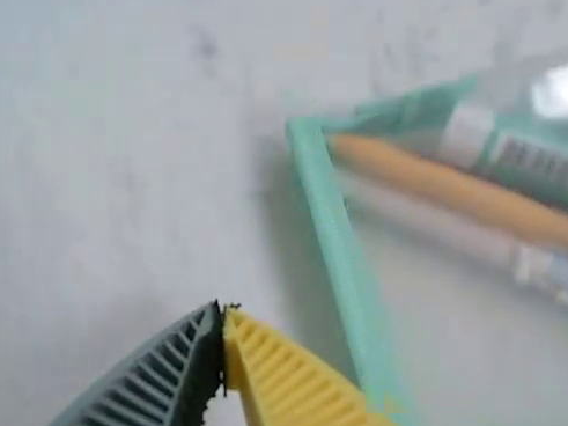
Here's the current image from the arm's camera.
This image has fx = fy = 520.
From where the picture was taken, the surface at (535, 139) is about 16.8 cm away.
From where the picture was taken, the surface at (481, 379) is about 14.9 cm away.
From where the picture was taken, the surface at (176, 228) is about 17.5 cm away.
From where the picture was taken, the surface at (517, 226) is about 16.0 cm away.
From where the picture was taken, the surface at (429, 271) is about 16.3 cm away.
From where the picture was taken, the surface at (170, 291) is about 16.6 cm away.
